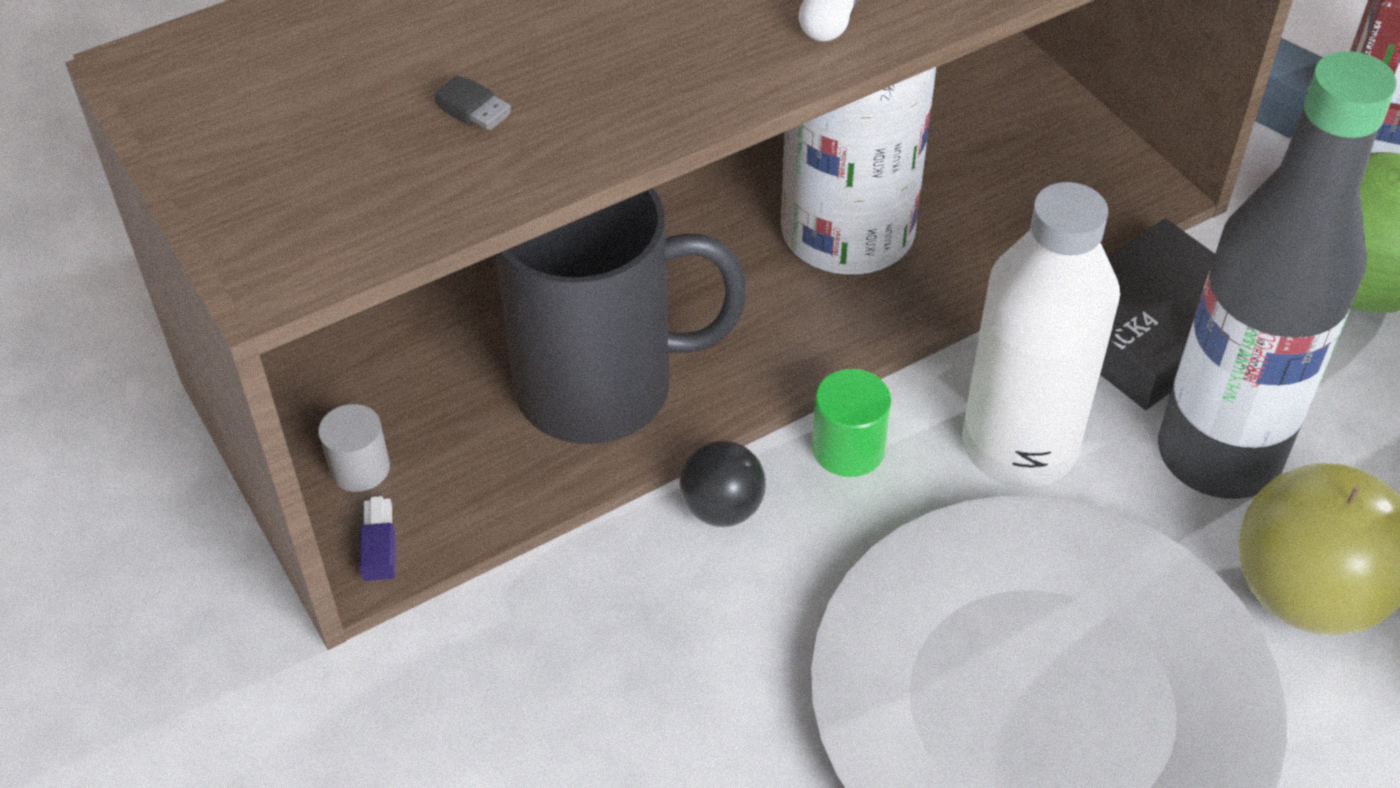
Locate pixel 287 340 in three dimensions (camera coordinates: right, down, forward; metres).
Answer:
(-0.148, -0.019, 0.639)

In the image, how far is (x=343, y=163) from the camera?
68.6 centimetres

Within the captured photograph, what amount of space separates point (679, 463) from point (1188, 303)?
26.5 cm

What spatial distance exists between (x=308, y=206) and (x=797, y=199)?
292 millimetres

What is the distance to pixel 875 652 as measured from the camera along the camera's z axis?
0.77 meters

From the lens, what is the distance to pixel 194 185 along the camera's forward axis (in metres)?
0.68

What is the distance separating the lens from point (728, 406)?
85.9 cm

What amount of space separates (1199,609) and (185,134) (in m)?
0.47

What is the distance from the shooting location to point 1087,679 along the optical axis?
2.519ft

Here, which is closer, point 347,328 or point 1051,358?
point 1051,358

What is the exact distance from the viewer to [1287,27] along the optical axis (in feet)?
3.44

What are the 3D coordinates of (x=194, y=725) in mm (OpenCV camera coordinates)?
(-217, 142, 761)

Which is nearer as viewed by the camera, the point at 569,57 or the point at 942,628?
the point at 569,57

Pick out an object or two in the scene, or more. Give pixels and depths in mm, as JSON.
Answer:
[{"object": "plug", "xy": [471, 103], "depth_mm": 694}, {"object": "mug", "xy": [603, 322], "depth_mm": 780}]

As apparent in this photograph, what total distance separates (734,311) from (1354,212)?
274mm

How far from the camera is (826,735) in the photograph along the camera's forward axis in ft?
2.42

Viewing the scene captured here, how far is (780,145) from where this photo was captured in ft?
3.20

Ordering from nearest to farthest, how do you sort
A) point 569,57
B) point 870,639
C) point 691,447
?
point 569,57
point 870,639
point 691,447
